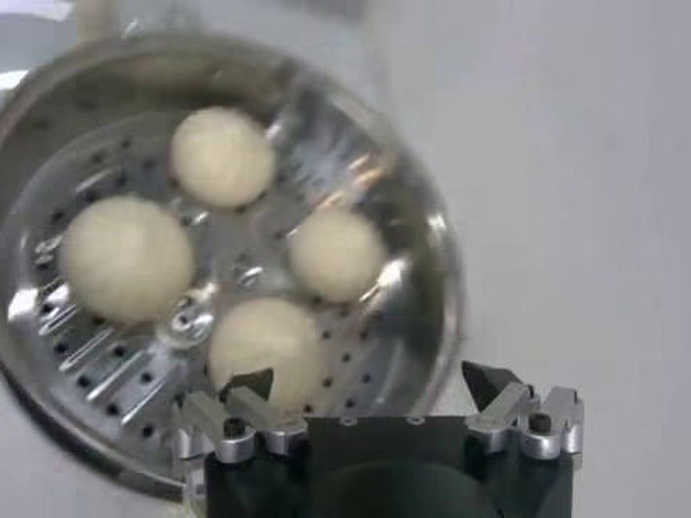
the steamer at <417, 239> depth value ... 0.374 m
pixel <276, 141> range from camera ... 0.388 m
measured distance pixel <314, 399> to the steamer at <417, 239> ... 0.147 m
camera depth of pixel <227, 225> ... 0.348 m
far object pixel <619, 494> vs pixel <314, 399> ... pixel <619, 494>
